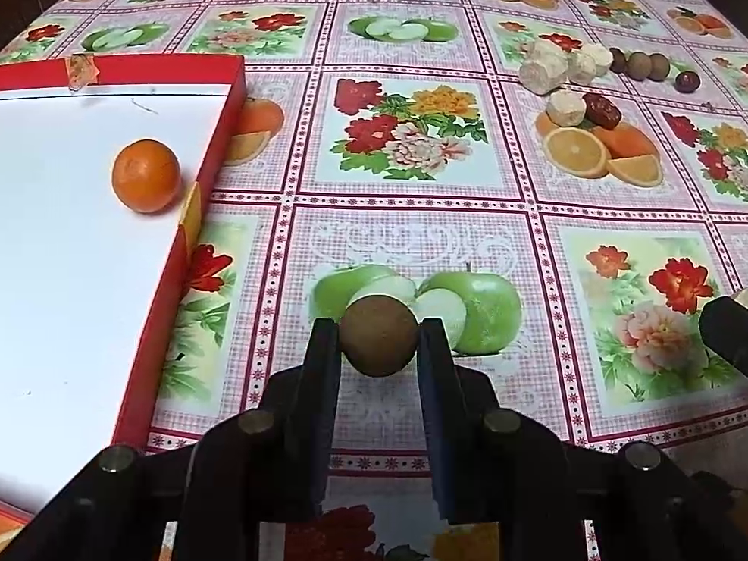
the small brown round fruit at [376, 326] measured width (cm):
1.9
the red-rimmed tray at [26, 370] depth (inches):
5.7
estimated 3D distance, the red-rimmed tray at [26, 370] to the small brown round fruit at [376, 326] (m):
0.152
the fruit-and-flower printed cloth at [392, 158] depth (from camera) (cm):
24.7
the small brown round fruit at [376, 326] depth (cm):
11.1
